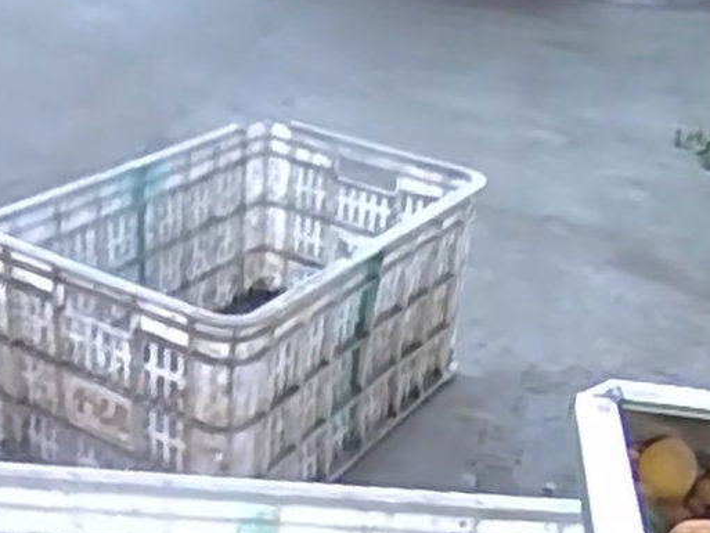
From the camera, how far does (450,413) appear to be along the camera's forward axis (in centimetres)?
143.6

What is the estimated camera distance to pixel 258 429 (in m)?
1.104

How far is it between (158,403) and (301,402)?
0.494ft

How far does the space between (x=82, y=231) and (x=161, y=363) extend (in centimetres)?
28.8

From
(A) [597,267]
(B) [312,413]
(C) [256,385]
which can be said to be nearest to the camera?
(C) [256,385]

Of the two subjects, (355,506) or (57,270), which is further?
(57,270)

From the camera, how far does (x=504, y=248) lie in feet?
6.136

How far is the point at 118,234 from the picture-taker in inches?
53.36

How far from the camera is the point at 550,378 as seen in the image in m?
1.514

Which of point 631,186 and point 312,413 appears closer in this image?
point 312,413

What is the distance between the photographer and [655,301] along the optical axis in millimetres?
1884

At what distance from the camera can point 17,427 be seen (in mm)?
1236

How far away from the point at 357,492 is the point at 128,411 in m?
0.408

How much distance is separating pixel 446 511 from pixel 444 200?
2.253 feet

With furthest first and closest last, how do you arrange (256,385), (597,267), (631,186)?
1. (631,186)
2. (597,267)
3. (256,385)

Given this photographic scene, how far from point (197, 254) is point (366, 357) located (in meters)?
0.351

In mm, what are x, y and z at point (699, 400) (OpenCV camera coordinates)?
(182, 71, 578)

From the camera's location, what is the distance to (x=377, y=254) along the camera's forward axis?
119.8 centimetres

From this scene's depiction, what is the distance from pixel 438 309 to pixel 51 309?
51.6cm

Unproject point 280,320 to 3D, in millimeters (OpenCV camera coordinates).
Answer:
(-72, 52, 1053)

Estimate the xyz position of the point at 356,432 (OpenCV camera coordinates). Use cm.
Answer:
(0.2, 19.8, 130.9)

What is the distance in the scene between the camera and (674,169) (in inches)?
93.70

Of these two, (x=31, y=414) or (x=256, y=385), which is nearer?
(x=256, y=385)
